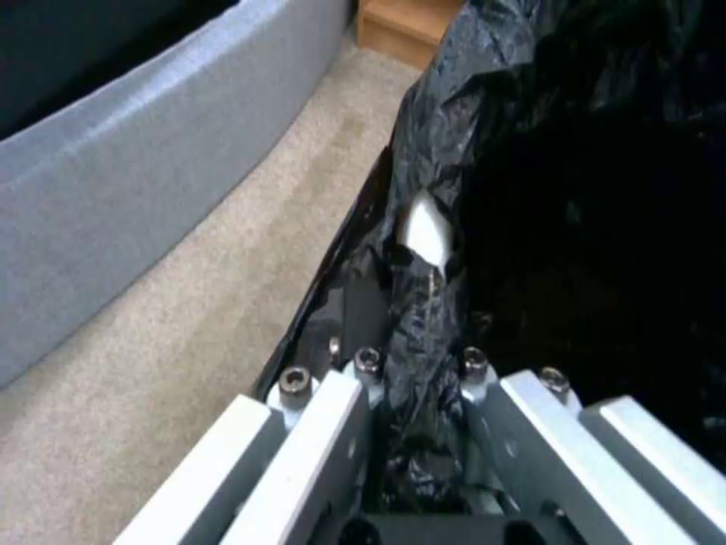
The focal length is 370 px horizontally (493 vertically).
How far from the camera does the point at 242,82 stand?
546 mm

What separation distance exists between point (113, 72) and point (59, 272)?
18.5 cm

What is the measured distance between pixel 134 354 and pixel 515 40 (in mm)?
497

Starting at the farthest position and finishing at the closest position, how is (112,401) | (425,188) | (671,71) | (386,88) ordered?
(386,88), (112,401), (671,71), (425,188)

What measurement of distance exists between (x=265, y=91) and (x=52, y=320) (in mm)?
372

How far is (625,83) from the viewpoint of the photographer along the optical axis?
0.18 m

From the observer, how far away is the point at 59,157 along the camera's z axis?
381 millimetres

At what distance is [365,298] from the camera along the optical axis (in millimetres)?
119

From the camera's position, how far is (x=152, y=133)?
1.483ft

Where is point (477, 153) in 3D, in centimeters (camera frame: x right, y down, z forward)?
(4.2, -3.2, 13.4)

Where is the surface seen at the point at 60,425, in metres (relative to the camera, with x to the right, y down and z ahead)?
(-0.345, 0.131, 0.419)

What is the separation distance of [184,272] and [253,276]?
9.9cm

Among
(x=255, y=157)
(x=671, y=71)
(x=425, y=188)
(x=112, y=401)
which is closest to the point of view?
(x=425, y=188)

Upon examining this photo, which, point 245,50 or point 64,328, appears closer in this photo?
point 64,328

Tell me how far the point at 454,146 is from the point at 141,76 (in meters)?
0.46

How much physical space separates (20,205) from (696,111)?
0.53 meters

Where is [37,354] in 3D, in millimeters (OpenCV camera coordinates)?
(-392, 74, 443)

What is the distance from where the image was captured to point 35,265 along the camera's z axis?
1.311ft

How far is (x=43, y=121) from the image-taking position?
1.259 ft

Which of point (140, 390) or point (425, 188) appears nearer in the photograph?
point (425, 188)

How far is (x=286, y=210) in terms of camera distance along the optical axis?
60.5cm

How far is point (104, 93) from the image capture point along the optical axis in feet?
1.37

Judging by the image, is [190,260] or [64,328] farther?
[190,260]
